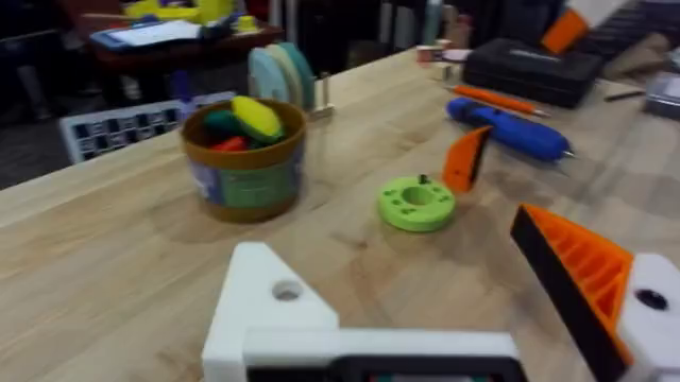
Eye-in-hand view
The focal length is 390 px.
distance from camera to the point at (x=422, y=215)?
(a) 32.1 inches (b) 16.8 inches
b

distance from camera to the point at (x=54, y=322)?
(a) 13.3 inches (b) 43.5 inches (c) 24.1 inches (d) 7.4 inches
a

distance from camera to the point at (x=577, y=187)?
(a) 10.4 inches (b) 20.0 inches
b

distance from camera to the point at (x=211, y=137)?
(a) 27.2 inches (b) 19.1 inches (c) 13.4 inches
b

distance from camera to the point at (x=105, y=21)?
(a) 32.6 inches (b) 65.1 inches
b

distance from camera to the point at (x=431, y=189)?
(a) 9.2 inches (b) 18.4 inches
b

